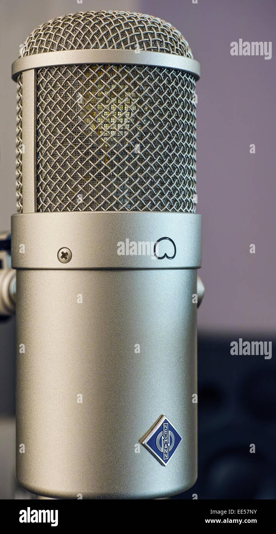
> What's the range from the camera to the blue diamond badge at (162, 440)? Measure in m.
0.278 m.
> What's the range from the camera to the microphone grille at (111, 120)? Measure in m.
0.277 m.
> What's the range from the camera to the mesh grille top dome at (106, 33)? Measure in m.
0.281 m.
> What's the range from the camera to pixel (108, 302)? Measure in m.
0.274 m.
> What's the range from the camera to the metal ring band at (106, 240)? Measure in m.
0.277 m.
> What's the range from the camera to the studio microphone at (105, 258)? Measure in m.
0.276 m.
